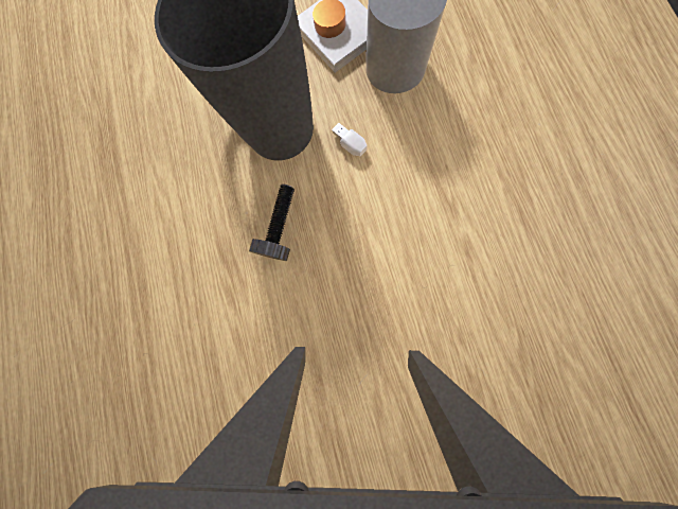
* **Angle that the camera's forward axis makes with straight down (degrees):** 9
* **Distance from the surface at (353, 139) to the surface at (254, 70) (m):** 0.095
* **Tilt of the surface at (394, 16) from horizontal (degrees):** 0
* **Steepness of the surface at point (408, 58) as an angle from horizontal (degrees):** 90
